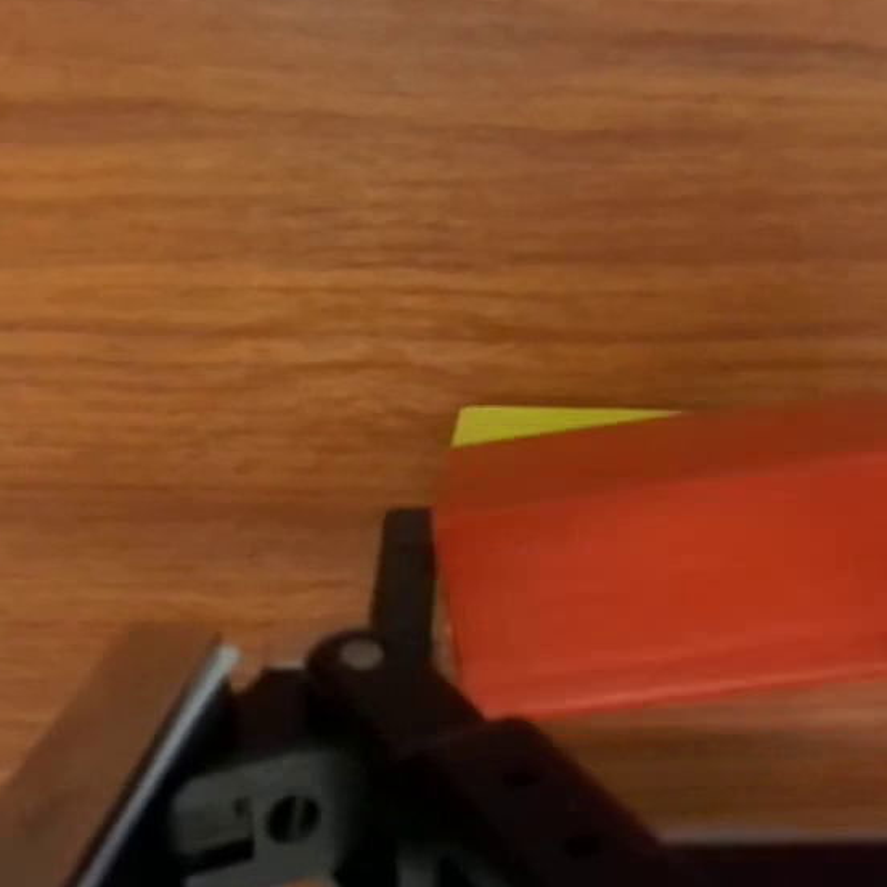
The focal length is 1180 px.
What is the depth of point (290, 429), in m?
0.197
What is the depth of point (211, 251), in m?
0.190
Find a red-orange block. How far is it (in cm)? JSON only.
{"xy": [696, 566], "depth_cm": 14.0}
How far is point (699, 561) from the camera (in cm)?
13.9
